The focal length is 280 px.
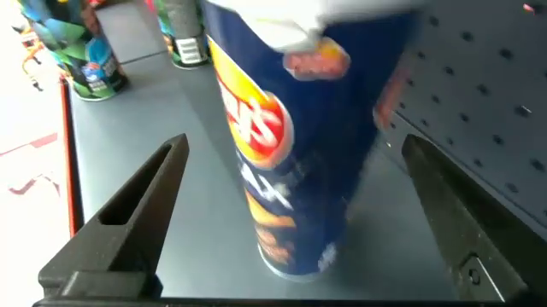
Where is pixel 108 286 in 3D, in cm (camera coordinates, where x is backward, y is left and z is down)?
(-6.2, 3.6, 2.9)

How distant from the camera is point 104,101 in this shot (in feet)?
1.18

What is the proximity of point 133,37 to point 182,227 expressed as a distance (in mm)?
376

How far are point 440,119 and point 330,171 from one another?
0.493 feet

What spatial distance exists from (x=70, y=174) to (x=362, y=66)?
12.63 inches

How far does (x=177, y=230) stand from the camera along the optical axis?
0.801 feet

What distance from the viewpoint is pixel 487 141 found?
0.19m

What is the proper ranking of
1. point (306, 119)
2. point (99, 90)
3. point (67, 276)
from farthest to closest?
point (99, 90), point (306, 119), point (67, 276)

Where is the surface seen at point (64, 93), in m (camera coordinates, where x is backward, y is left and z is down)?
(-0.380, 0.283, -0.081)

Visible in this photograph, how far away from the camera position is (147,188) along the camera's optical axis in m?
0.09

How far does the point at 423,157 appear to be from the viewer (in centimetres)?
10.6

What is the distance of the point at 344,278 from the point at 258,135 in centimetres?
16.5

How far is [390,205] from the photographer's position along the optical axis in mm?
255

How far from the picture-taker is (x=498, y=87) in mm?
174

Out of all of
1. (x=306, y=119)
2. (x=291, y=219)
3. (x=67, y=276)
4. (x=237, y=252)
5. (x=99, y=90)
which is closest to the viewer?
(x=67, y=276)

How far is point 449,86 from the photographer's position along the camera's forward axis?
20.1 cm

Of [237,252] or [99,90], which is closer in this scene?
[237,252]

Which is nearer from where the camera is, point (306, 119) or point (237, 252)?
point (306, 119)

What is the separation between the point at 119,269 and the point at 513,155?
0.22m

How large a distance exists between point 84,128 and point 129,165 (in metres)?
0.09

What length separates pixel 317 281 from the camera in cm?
21.5

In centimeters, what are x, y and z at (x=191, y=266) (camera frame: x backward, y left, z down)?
(-22.4, 6.6, 9.0)

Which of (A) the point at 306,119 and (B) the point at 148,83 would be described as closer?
(A) the point at 306,119
